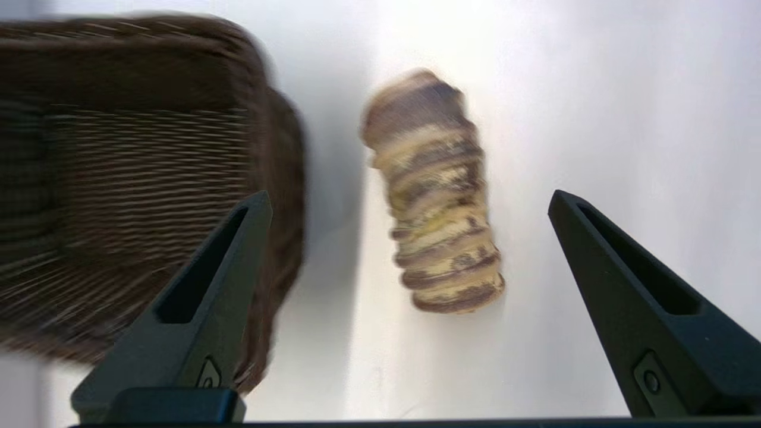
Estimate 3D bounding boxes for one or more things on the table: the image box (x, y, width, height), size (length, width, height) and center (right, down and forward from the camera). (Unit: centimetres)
- brown ridged root: [362, 70, 143, 243]; [14.6, 6.3, 4.6]; [3.6, -1.3, 24.7] cm

